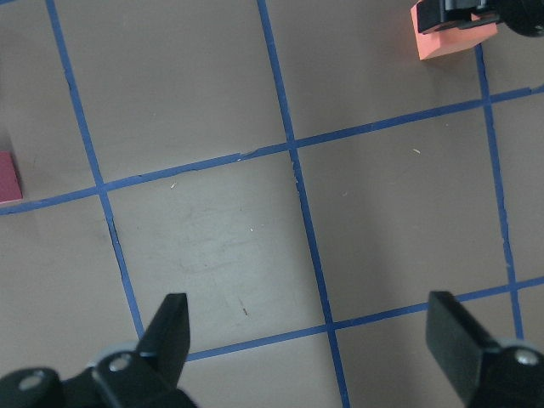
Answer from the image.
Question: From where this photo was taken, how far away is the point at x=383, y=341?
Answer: It's roughly 52.0 cm from the lens.

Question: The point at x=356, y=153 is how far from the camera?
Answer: 48.6 cm.

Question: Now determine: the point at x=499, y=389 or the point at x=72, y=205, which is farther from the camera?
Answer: The point at x=72, y=205 is the more distant one.

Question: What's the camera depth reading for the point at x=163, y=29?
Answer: That's 46.4 cm.

